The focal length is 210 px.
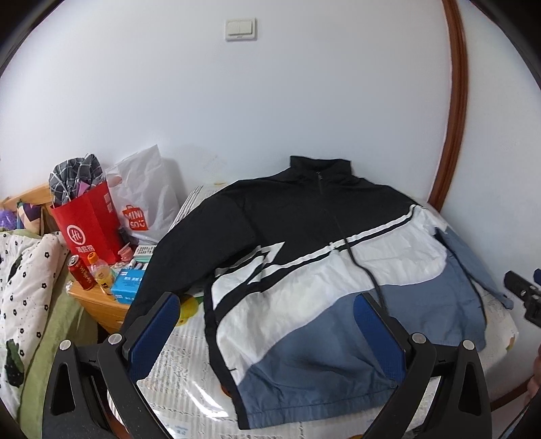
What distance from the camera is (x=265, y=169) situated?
25.26 inches

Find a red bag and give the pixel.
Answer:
(88, 227)

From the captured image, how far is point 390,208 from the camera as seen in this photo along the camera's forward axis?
561 millimetres

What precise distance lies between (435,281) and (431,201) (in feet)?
1.766

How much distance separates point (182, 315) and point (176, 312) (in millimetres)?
221

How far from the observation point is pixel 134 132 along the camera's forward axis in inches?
21.04

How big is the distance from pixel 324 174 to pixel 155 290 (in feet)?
1.860

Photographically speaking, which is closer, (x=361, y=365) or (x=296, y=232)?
(x=361, y=365)

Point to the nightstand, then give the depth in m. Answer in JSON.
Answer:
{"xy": [101, 304], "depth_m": 0.453}

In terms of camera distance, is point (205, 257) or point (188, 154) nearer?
point (205, 257)

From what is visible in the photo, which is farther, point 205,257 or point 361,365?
point 205,257

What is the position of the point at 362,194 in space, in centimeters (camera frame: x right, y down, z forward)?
(30.0, -12.2, 60.2)

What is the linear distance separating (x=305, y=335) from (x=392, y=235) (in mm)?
366

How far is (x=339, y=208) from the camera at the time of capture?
1.811 ft

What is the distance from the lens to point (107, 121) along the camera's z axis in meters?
0.488

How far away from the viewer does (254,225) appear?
1.554 feet

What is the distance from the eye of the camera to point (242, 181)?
0.572 metres

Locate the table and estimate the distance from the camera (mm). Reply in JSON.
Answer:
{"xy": [182, 358], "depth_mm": 229}

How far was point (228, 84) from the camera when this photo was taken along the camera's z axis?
1.565 ft

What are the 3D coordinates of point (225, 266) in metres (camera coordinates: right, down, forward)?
(-0.075, 0.060, 0.358)

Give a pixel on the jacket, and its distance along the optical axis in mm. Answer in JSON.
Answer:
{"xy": [325, 286], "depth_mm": 313}
